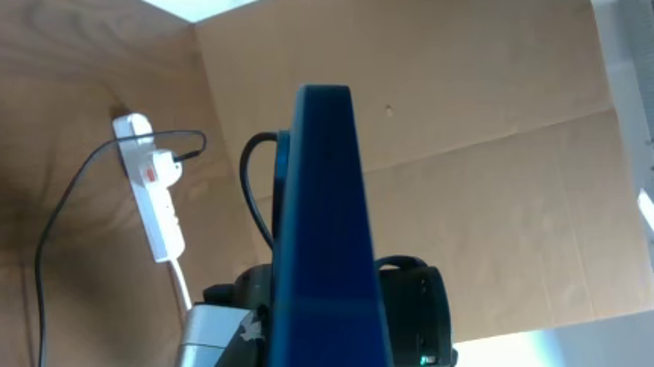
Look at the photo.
* **the spot at pixel [437, 6] depth:** 965 millimeters
* **camera-nearest of the spot at pixel [404, 175] and the spot at pixel [621, 326]:** The spot at pixel [404, 175]
* **more distant of the spot at pixel [220, 270] / the spot at pixel [506, 290]:** The spot at pixel [506, 290]
* **the spot at pixel [553, 188] depth:** 994 millimeters
* **viewer distance to the spot at pixel [466, 269]:** 1037 millimeters
* **real distance the spot at pixel [466, 269] to the spot at pixel [553, 188]:** 234 millimeters
* **the spot at pixel [437, 6] to the spot at pixel [506, 290] dist:** 588 millimeters
